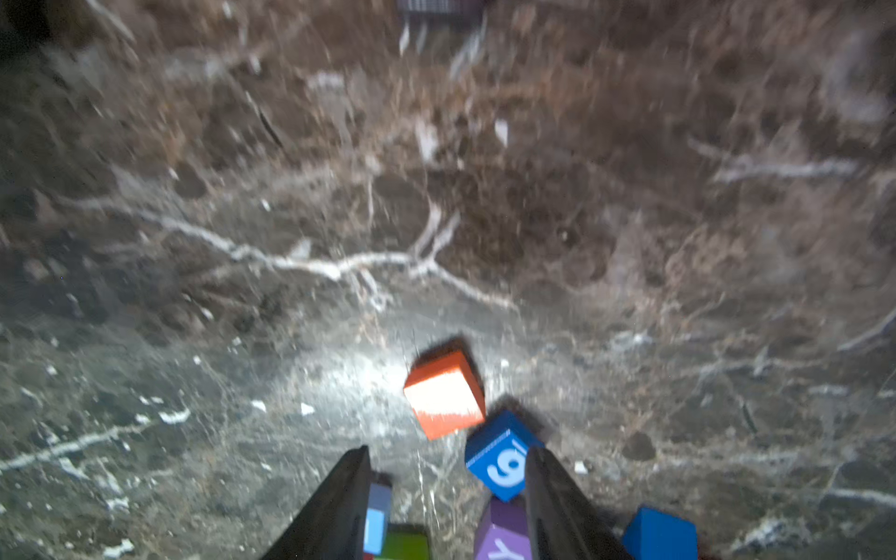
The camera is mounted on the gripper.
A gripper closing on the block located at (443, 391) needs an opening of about 3.2 centimetres.
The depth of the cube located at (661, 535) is 16.1 centimetres.
